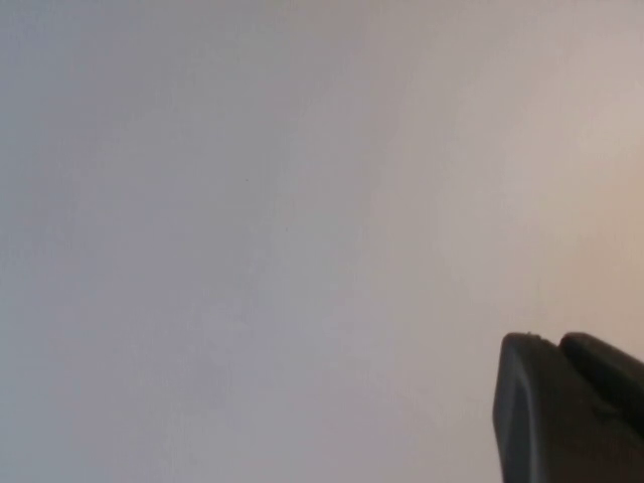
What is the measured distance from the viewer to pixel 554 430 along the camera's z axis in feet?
0.245

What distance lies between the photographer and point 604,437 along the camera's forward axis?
0.072 metres

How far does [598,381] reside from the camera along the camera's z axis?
92 mm

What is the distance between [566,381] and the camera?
0.088 m
